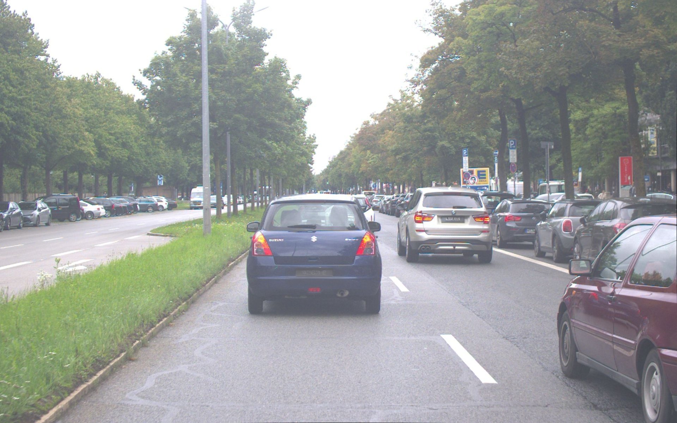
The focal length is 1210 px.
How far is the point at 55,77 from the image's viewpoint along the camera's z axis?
72.8 m

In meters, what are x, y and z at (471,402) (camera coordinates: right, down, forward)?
(0.99, 1.42, 8.84)

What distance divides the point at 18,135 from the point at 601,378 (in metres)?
61.5

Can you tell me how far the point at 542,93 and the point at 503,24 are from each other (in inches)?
123

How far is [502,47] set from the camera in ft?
124

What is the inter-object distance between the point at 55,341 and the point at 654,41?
22414 millimetres

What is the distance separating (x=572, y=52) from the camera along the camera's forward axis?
34.0 m

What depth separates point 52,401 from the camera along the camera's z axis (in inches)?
308

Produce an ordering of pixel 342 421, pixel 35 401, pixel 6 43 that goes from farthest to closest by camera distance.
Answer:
pixel 6 43 > pixel 342 421 > pixel 35 401

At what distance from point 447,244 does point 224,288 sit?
7.16m

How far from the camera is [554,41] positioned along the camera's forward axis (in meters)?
32.1

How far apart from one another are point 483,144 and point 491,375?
61.7 m

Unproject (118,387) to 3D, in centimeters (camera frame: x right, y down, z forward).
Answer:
(-171, 141, 947)

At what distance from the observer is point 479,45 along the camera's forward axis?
41.0 metres

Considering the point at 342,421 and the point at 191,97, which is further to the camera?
the point at 191,97

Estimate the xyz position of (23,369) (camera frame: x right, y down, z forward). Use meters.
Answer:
(-2.07, 1.07, 7.99)

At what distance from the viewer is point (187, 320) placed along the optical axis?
561 inches

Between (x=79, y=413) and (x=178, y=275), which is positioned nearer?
(x=79, y=413)

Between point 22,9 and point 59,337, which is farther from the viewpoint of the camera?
point 22,9

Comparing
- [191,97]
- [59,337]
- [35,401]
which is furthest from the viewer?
[191,97]

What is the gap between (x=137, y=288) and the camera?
13.4m

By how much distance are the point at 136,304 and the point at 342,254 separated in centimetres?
289

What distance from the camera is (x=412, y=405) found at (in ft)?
28.6
